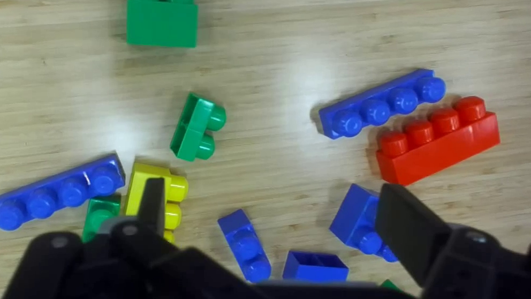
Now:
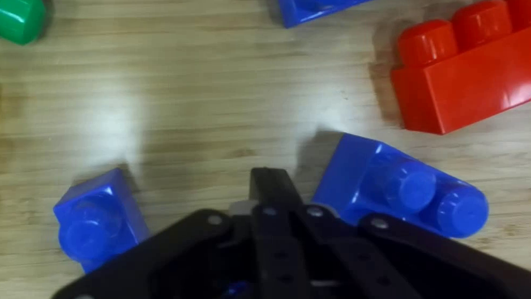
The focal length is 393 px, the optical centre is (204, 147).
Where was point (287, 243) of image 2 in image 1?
on the gripper
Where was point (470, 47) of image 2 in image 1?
[414, 147]
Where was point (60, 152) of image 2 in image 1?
[214, 203]
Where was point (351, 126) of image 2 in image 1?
[356, 179]
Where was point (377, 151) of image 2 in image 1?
[370, 199]
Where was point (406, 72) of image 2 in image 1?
[384, 157]
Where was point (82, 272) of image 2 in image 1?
[222, 259]
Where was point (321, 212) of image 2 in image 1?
on the gripper
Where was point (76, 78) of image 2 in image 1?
[222, 167]
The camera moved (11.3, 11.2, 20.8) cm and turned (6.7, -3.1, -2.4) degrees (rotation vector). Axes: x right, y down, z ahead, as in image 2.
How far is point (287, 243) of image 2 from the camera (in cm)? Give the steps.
In image 1: it moves with the camera, so can't triangulate
Estimated depth ≈ 10.3 cm
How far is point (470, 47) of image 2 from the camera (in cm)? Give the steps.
In image 1: (414, 147)
Lens distortion: small
Corrected for the turn = (414, 147) rotated by (-6.7, 3.1, 2.4) degrees = (443, 204)
Parallax in y = 204 − 47 = 157 px
Pixels from centre = 204 − 147 = 57 px
Depth = (focal length × move down − pixels from centre × move ahead) / parallax = (393 × 11.2 − 57 × 20.8) / 157 = (4401.6 − 1185.6) / 157 = 3216 / 157 = 20.5 cm
